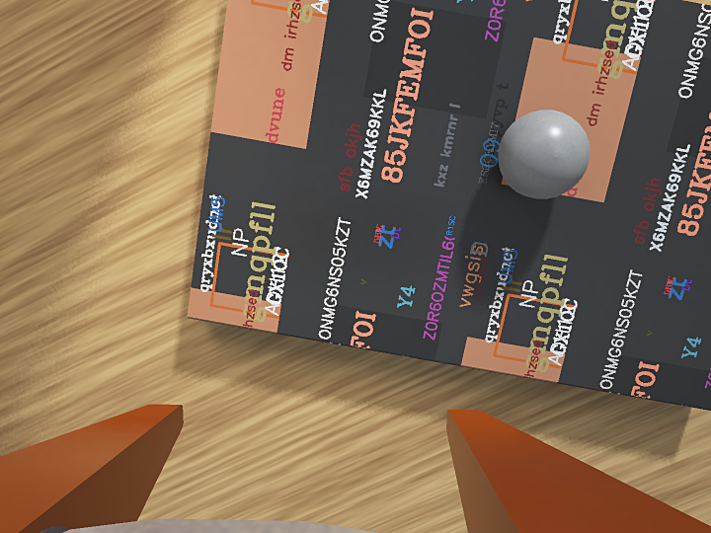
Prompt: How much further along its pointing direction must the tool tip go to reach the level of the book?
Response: 4.5 inches

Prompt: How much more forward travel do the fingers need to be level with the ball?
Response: 3.3 inches

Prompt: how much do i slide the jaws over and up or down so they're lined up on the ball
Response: Right: 2.8 inches, then up: 2.2 inches

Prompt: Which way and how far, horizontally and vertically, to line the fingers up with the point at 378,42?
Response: Right: 0.6 inches, then up: 3.9 inches

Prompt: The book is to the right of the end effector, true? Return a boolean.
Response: True

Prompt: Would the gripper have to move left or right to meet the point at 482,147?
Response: Right

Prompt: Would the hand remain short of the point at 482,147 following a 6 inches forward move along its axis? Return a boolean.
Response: False

